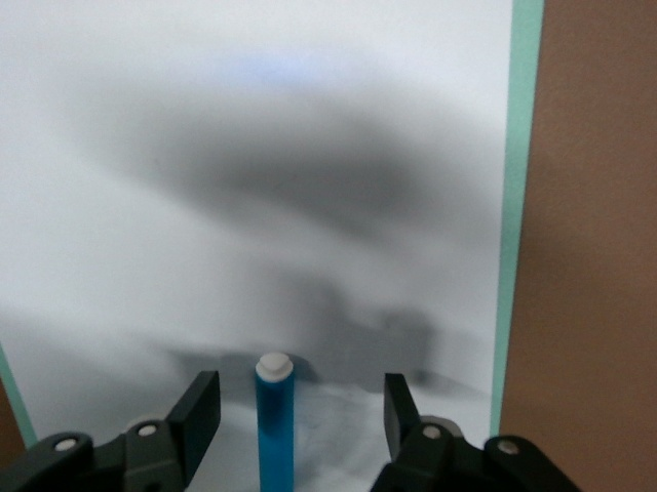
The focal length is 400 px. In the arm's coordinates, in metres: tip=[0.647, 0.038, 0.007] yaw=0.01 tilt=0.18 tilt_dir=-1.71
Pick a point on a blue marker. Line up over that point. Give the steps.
Blue marker: at (274, 369)
Where the gripper would land: (306, 379)
Offset right in the picture ≈ -0.012 m
Offset up in the picture ≈ 0.010 m
Picture right, in the arm's axes = (cos(yaw), sin(yaw)) = (cos(0.01), sin(0.01)) = (1.000, 0.010)
Picture up, in the arm's axes = (-sin(yaw), cos(yaw)) = (-0.010, 1.000)
Move = offset right × picture right + offset up × picture up = -0.012 × (1.000, 0.010) + 0.010 × (-0.010, 1.000) = (-0.012, 0.010) m
Goal = tip + move = (0.647, 0.038) + (-0.012, 0.010) = (0.635, 0.048) m
Distance to move = √((-0.012)² + 0.010²) = 0.016 m
Already lined up (within 0.02 m)? 0.016 < 0.02, so yes
